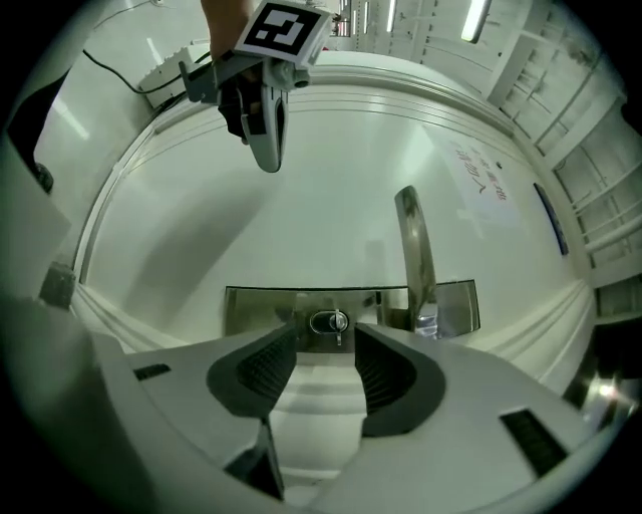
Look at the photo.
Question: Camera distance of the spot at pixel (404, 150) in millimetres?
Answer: About 252 mm

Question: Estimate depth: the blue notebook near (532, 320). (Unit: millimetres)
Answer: Not in frame

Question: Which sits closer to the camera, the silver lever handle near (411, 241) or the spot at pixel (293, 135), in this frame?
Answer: The silver lever handle near (411, 241)

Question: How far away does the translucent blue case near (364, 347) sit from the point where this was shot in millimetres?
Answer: No translucent blue case visible

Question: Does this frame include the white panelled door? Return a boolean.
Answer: True

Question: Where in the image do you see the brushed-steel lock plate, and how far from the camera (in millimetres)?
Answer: (261, 301), 167 mm

